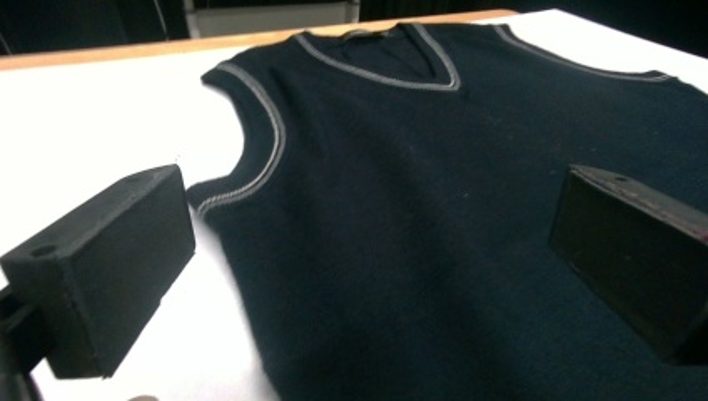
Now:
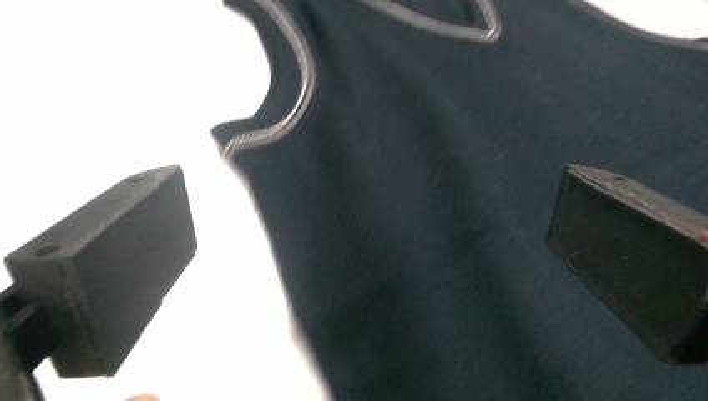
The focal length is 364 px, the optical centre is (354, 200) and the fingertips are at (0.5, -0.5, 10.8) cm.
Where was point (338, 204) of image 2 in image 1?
[307, 252]
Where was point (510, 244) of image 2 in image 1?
[480, 277]
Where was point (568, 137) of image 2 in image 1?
[532, 170]
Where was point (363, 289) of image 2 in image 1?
[333, 334]
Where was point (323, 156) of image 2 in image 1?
[292, 207]
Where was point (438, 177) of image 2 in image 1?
[405, 219]
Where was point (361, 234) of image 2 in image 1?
[330, 279]
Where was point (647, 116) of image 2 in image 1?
[608, 144]
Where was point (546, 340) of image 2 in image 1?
[523, 371]
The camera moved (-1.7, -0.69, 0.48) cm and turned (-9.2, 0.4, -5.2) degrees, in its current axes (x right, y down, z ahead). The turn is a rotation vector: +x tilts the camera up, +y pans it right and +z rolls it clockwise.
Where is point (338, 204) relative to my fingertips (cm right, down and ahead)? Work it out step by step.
Same point in image 1: (307, 252)
Lens distortion: small
Without the rotation = (307, 252) rotated by (9.2, -0.4, 5.2) degrees = (303, 189)
Parallax in x = 303 - 338 = -35 px
Pixels from centre = 303 - 354 = -51 px
Depth = (focal length · move right - pixels from centre · move ahead) / parallax = (364 · (-1.7) - (-51) · 0.48) / (-35) = (-618.8 - (-24.48)) / (-35) = -594.32 / (-35) = 17.0 cm
Right of the camera = (x - centre x) · depth / focal length = (338 - 354) · 17.0 / 364 = -0.7 cm
Down from the camera = (y - centre y) · depth / focal length = (204 - 200) · 17.0 / 364 = 0.2 cm
Offset = (right, down, depth) - fingertips = (-0.7, 0.2, 17.0) - (0.5, -0.5, 10.8) = (-1.2, 0.7, 6.2) cm
Between the fingers? no
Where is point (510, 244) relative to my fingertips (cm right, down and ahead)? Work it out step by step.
Same point in image 1: (480, 277)
Lens distortion: small
Without the rotation = (480, 277) rotated by (9.2, -0.4, 5.2) degrees = (470, 228)
Parallax in x = 470 - 510 = -40 px
Pixels from centre = 470 - 354 = 116 px
Depth = (focal length · move right - pixels from centre · move ahead) / parallax = (364 · (-1.7) - 116 · 0.48) / (-40) = (-618.8 - 55.68) / (-40) = -674.48 / (-40) = 16.9 cm
Right of the camera = (x - centre x) · depth / focal length = (510 - 354) · 16.9 / 364 = 7.2 cm
Down from the camera = (y - centre y) · depth / focal length = (244 - 200) · 16.9 / 364 = 2.0 cm
Offset = (right, down, depth) - fingertips = (7.2, 2.0, 16.9) - (0.5, -0.5, 10.8) = (6.7, 2.5, 6.1) cm
Between the fingers? no
